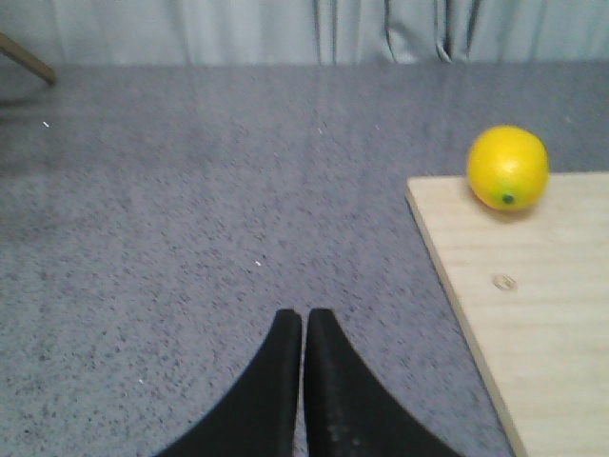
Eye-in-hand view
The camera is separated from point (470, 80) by 69.7 cm.
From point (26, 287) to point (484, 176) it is 38.3 cm.
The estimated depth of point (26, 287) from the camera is 37.4 cm.
